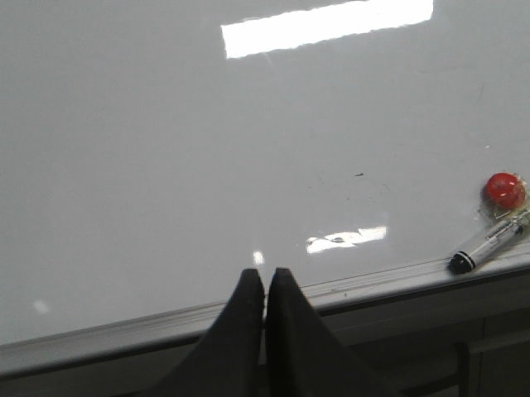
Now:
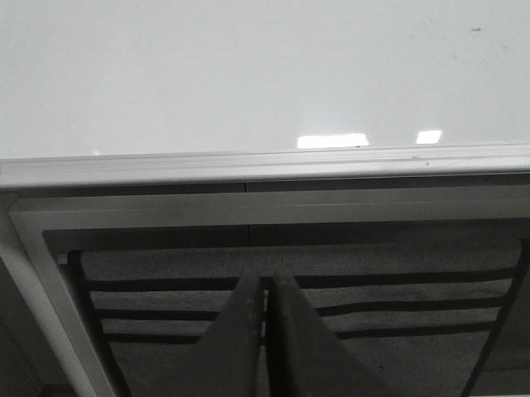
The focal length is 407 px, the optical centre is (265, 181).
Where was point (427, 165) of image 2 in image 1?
[346, 296]
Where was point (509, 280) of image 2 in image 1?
[458, 386]
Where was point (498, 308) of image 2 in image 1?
out of view
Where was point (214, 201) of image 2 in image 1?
[155, 365]
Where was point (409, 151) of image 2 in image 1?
[328, 285]
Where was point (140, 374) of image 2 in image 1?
out of view
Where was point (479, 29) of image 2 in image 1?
[361, 174]
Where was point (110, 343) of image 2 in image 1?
out of view
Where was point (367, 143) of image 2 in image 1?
hidden
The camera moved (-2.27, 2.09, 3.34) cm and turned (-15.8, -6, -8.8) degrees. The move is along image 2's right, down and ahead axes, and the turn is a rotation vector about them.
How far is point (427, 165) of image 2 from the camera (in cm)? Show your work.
In image 1: (346, 296)
Lens distortion: small
Corrected for the turn = (346, 296) rotated by (15.8, 6, 8.8) degrees = (377, 196)
Shift in x = 377 - 427 = -50 px
Pixels from centre = 377 - 265 = 112 px
Depth = (focal length × move right - pixels from centre × move ahead) / shift = (407 × (-2.27) - 112 × 3.34) / (-50) = (-923.89 - 374.08) / (-50) = -1297.97 / (-50) = 26.0 cm
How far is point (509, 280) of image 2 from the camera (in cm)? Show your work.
In image 1: (458, 386)
Lens distortion: small
Corrected for the turn = (458, 386) rotated by (15.8, 6, 8.8) degrees = (465, 294)
Shift in x = 465 - 509 = -44 px
Pixels from centre = 465 - 265 = 200 px
Depth = (focal length × move right - pixels from centre × move ahead) / shift = (407 × (-2.27) - 200 × 3.34) / (-44) = (-923.89 - 668) / (-44) = -1591.89 / (-44) = 36.2 cm
